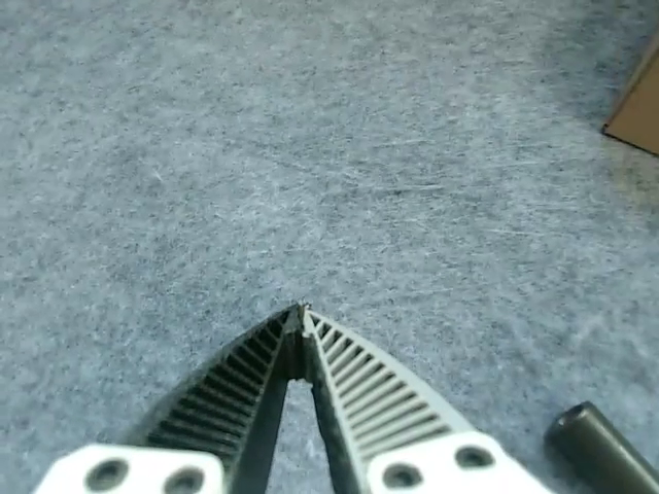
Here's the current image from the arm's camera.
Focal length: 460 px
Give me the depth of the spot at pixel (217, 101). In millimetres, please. Around 234 mm
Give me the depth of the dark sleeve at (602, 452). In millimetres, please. Around 138 mm
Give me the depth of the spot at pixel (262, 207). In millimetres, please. Around 205 mm
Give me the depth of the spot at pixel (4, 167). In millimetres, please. Around 232 mm
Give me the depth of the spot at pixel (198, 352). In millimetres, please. Around 180 mm
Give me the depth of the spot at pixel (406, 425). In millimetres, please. Around 86 mm
